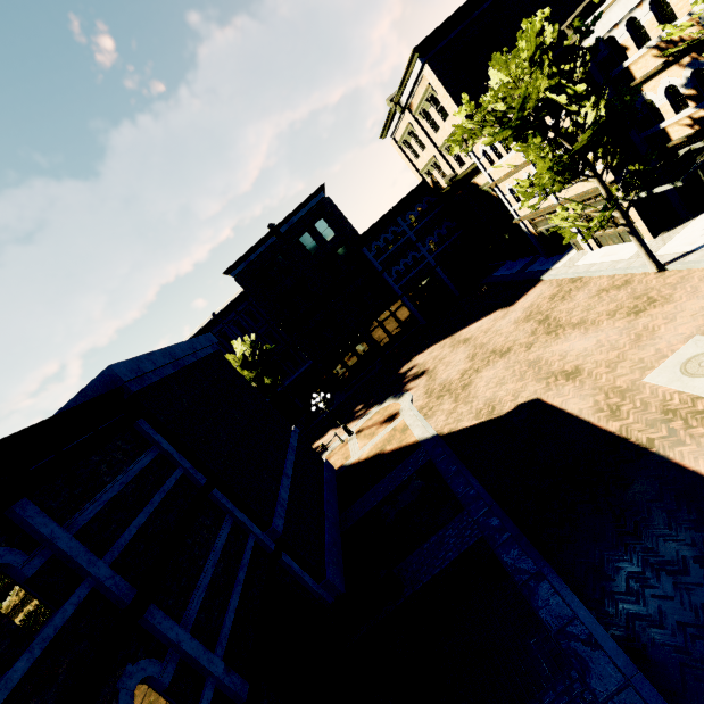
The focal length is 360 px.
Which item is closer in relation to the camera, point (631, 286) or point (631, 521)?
point (631, 521)

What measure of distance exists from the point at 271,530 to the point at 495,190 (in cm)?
2504

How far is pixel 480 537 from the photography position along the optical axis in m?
10.3

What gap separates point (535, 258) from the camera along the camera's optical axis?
26032 mm

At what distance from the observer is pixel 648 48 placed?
13.1 meters

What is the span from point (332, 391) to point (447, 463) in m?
22.3

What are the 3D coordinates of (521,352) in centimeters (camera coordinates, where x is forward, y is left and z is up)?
(1719, -804, 0)

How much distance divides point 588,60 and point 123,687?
835 inches

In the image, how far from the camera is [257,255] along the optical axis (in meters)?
32.0

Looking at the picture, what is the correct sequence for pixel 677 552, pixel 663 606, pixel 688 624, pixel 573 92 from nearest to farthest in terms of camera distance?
pixel 688 624 → pixel 663 606 → pixel 677 552 → pixel 573 92

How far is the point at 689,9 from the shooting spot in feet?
37.9

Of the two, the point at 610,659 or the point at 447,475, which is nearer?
the point at 610,659

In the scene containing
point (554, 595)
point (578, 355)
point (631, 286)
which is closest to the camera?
point (554, 595)

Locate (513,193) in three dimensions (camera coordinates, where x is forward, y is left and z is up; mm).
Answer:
(22758, -10139, 9896)

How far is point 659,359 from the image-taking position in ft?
36.2

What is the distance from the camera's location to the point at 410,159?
31.6 meters

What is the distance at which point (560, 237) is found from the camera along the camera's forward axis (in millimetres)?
23001

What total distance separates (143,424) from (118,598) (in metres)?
4.63

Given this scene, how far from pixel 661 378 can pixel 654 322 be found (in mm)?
3085

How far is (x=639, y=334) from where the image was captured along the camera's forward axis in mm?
12484

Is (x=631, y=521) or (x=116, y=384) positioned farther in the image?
(x=116, y=384)

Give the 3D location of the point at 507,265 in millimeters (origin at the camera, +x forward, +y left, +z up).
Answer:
(29410, -12646, 6991)

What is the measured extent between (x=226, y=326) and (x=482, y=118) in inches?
1172
